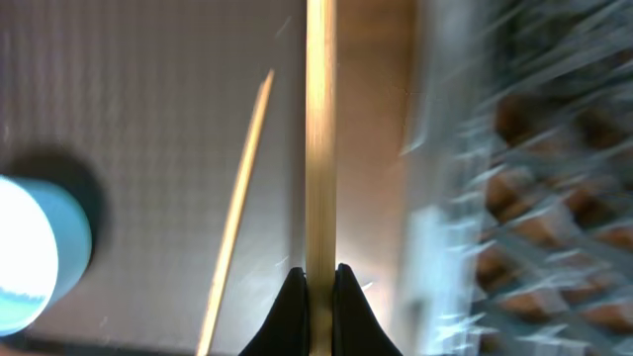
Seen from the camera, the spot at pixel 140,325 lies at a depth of 28.4 cm.
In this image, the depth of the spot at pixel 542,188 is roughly 23.0 cm.
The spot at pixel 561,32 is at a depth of 22.2 cm.
